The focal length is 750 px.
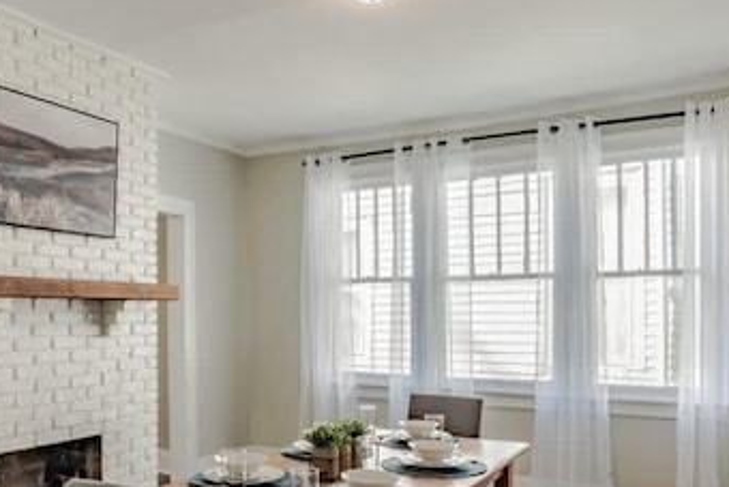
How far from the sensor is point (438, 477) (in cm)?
268

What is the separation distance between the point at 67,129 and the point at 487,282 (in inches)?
116

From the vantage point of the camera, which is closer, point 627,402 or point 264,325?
point 627,402

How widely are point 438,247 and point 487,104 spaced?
1005mm

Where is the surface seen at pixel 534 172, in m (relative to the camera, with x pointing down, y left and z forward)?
(-0.45, -1.10, 5.20)

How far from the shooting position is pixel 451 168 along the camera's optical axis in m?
5.40

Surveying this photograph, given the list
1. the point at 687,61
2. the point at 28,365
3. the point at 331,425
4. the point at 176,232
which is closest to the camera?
the point at 331,425

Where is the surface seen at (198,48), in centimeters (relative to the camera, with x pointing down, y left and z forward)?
(-102, 88, 393)

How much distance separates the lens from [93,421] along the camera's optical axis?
144 inches

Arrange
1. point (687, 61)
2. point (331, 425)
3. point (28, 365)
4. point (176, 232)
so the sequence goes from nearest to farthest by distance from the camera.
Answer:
point (331, 425)
point (28, 365)
point (687, 61)
point (176, 232)

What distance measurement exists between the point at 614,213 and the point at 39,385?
11.8 ft

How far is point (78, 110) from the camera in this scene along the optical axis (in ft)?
12.2

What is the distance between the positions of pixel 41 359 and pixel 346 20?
2181mm

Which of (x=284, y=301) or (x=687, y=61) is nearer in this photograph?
(x=687, y=61)

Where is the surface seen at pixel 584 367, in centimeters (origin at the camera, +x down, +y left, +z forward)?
(79, -135, 484)

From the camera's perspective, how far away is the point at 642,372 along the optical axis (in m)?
4.82

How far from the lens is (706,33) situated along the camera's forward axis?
4.09m

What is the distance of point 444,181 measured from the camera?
5.43 metres

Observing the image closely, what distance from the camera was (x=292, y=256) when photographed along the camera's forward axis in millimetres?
6027

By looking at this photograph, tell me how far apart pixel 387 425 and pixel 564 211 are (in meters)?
1.92

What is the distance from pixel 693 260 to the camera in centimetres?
465

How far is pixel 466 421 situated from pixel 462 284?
66.4 inches

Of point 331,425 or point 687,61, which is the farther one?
point 687,61
